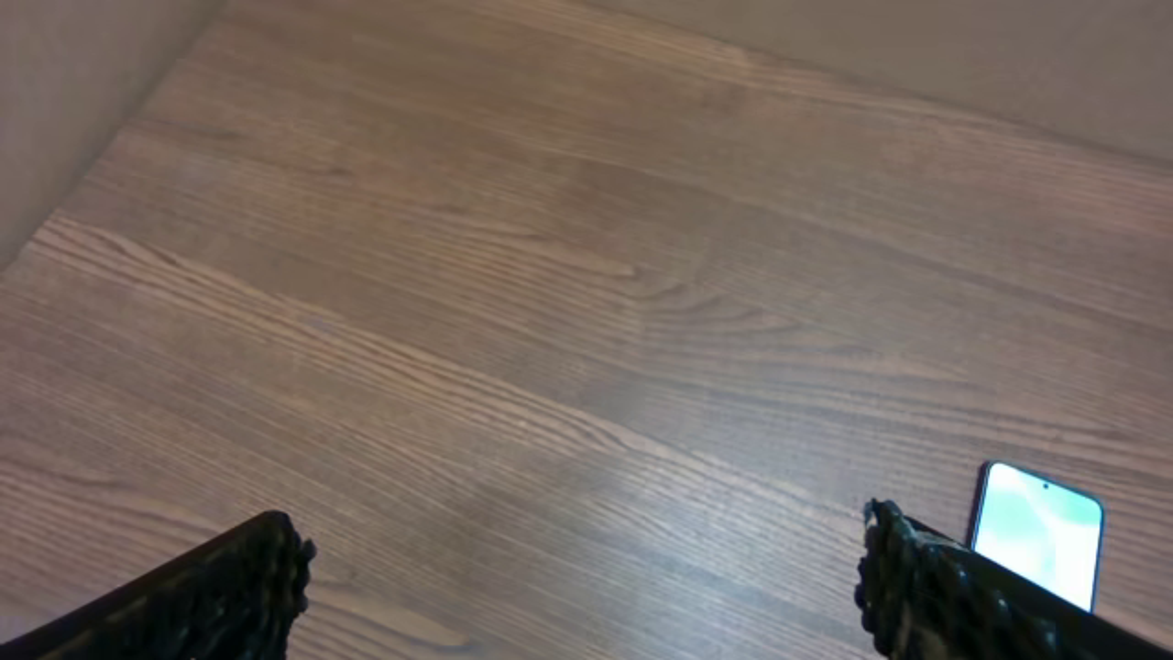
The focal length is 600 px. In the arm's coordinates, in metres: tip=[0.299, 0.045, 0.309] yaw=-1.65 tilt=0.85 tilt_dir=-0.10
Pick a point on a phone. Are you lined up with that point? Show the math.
Phone: at (1036, 532)
Where the gripper would land if lowered straight down: (571, 568)
Error right in the picture ≈ 0.304 m
Error up in the picture ≈ 0.022 m
Picture right, in the arm's axes = (cos(yaw), sin(yaw)) = (cos(-1.65), sin(-1.65)) = (-0.079, -0.997)
Picture up, in the arm's axes = (-sin(yaw), cos(yaw)) = (0.997, -0.079)
Move = error right · picture right + error up · picture up = 0.304 · (-0.079, -0.997) + 0.022 · (0.997, -0.079) = (-0.002, -0.305) m
Goal = tip + move = (0.299, 0.045) + (-0.002, -0.305) = (0.297, -0.260) m
Distance to move = √((-0.002)² + (-0.305)²) = 0.305 m
Lined up (within 0.02 m)? 0.305 ≥ 0.02, so no
